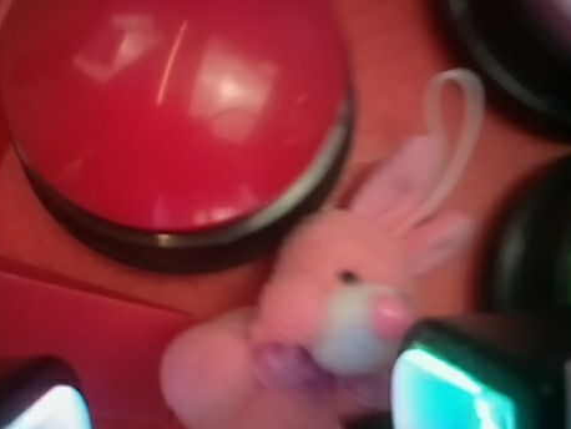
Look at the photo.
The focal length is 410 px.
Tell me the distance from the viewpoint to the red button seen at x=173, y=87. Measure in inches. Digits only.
3
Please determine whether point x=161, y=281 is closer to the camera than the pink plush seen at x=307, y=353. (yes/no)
no
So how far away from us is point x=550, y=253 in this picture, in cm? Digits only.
9
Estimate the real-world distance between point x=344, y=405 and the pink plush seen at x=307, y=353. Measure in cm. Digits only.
2
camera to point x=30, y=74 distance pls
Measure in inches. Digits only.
3
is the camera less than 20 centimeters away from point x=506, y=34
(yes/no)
yes
